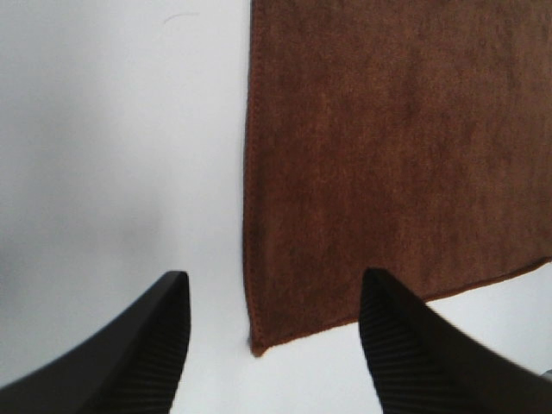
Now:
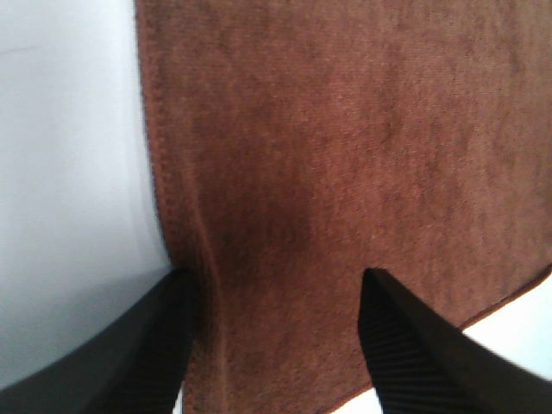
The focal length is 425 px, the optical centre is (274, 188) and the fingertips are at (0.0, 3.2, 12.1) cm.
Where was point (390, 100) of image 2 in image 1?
[410, 88]
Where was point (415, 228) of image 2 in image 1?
[427, 192]
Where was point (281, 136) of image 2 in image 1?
[333, 99]
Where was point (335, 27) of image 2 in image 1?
[373, 29]
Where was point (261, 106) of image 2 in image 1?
[321, 76]
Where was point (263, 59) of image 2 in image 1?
[325, 43]
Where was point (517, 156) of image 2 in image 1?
[513, 155]
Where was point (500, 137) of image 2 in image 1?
[499, 136]
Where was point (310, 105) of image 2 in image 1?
[354, 81]
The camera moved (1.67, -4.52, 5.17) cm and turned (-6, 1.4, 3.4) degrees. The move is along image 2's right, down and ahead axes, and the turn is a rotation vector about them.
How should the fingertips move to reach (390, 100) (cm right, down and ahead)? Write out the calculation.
In image 1: (410, 88)
Lens distortion: small
With the camera's turn undone = (410, 88) rotated by (6, -1.4, -3.4) degrees = (395, 33)
Disparity in y = 33 - 100 = -67 px
Pixels from centre = 33 - 188 = -155 px
Depth = (focal length * move down - pixels from centre * move ahead) / disparity = (425 * (-4.52) - (-155) * 5.17) / (-67) = (-1921 - (-801.35)) / (-67) = -1119.65 / (-67) = 16.7 cm
Right of the camera = (x - centre x) * depth / focal length = (390 - 274) * 16.7 / 425 = 4.6 cm
Down from the camera = (y - centre y) * depth / focal length = (100 - 188) * 16.7 / 425 = -3.5 cm
From the fingertips = (right, down, depth) - fingertips = (4.6, -3.5, 16.7) - (0.0, 3.2, 12.1) = (4.6, -6.7, 4.6) cm
Between the fingers? no
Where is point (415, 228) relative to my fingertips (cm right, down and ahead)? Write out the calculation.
In image 1: (427, 192)
Lens distortion: small
With the camera's turn undone = (427, 192) rotated by (6, -1.4, -3.4) degrees = (415, 139)
Disparity in y = 139 - 228 = -89 px
Pixels from centre = 139 - 188 = -49 px
Depth = (focal length * move down - pixels from centre * move ahead) / disparity = (425 * (-4.52) - (-49) * 5.17) / (-89) = (-1921 - (-253.33)) / (-89) = -1667.67 / (-89) = 18.7 cm
Right of the camera = (x - centre x) * depth / focal length = (415 - 274) * 18.7 / 425 = 6.2 cm
Down from the camera = (y - centre y) * depth / focal length = (228 - 188) * 18.7 / 425 = 1.8 cm
From the fingertips = (right, down, depth) - fingertips = (6.2, 1.8, 18.7) - (0.0, 3.2, 12.1) = (6.2, -1.4, 6.6) cm
Between the fingers? no
